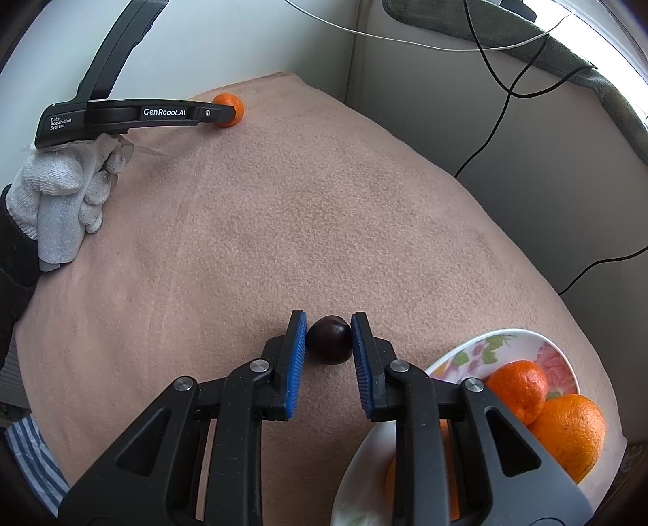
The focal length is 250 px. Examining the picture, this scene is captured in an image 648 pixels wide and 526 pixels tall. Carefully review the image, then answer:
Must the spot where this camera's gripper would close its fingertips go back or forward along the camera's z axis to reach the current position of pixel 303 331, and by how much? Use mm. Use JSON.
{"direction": "back", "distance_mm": 21}

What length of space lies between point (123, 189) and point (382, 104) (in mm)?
388

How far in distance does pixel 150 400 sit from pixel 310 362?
3.86 inches

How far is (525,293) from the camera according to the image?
0.152 m

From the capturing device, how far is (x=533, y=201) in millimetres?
235

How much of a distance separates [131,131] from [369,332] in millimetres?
325

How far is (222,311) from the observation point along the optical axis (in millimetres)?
132

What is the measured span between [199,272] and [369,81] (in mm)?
398

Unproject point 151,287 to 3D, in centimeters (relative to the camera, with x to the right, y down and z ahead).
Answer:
(-11.2, 2.0, 13.2)

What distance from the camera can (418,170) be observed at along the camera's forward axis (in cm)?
20.0

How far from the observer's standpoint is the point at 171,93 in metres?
0.209

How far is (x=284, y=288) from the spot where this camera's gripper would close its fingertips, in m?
0.033

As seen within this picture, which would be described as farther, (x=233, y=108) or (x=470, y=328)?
(x=233, y=108)

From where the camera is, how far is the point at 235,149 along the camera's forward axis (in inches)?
7.76

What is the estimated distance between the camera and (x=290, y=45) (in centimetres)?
25.7

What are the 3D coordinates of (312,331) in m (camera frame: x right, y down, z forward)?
(-0.006, 0.037, 0.117)

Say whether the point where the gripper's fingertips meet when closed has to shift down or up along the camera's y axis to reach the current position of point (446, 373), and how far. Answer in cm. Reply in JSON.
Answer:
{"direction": "down", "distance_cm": 1.8}

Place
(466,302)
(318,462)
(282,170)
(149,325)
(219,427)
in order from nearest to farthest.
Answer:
(219,427), (318,462), (149,325), (466,302), (282,170)

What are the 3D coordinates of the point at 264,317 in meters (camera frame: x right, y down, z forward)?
(-0.033, 0.034, 0.132)

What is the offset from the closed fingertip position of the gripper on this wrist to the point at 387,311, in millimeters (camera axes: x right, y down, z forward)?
(35, -4, 10)

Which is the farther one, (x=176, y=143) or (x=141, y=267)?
(x=176, y=143)

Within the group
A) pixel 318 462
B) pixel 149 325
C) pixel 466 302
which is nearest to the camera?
pixel 318 462

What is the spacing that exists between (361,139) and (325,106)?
0.071 meters

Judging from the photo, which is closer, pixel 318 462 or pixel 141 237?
pixel 318 462

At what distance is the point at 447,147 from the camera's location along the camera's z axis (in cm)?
30.5

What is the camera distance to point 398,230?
0.166m

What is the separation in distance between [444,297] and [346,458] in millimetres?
113
